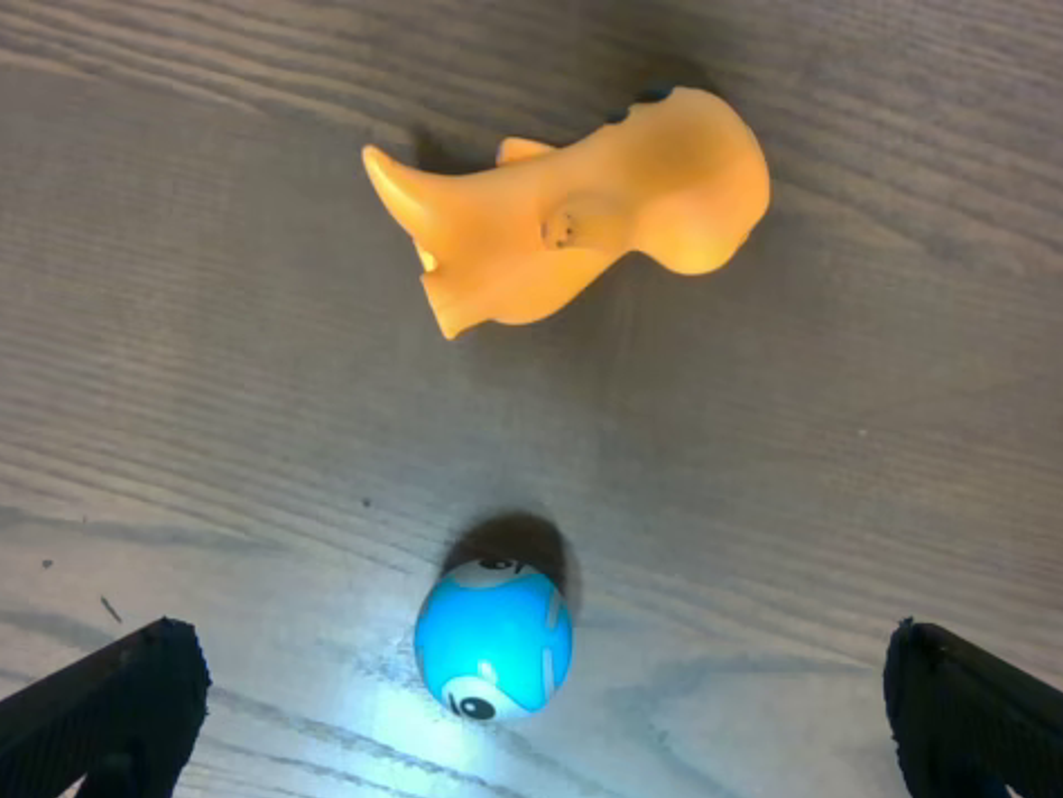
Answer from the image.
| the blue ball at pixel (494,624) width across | 2.2 inches |
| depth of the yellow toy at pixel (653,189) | 10.1 inches |
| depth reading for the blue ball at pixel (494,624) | 9.9 inches |
